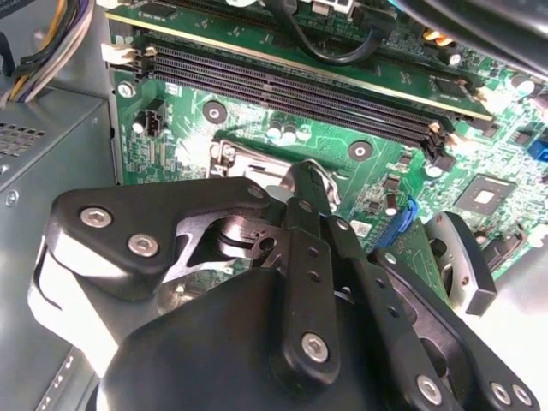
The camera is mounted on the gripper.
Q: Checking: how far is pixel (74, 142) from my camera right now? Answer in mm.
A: 158 millimetres
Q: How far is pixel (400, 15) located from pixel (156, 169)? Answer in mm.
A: 143 millimetres
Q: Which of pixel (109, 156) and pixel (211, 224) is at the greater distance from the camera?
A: pixel (109, 156)
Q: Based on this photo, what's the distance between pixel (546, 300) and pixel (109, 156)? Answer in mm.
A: 286 millimetres
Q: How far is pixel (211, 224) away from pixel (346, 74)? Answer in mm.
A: 66 millimetres
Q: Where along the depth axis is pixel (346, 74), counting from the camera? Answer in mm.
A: 112 millimetres
